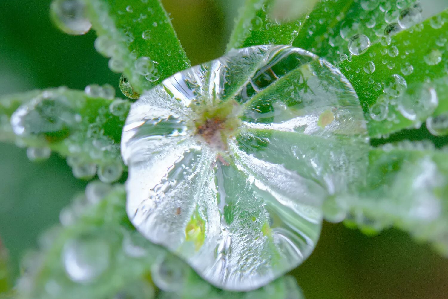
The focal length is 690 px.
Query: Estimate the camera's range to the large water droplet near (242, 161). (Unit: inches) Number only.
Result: 1.2
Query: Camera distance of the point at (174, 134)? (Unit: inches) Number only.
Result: 1.2
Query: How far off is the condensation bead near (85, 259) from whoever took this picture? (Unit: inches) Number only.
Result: 1.1
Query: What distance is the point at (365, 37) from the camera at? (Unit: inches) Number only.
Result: 1.3
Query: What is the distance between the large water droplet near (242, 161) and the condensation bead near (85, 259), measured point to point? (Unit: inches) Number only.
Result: 0.3
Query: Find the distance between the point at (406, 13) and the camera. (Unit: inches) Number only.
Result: 1.3
